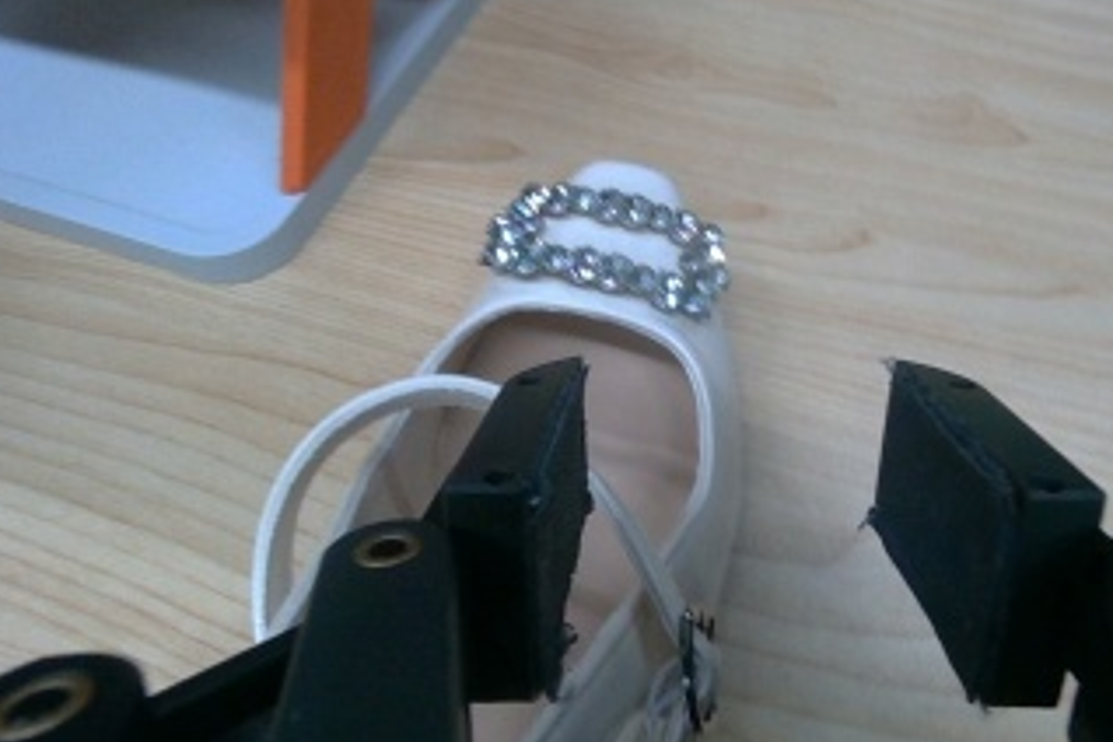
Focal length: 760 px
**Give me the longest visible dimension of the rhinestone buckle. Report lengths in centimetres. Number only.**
5.5

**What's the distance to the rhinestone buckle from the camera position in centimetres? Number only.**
17.2

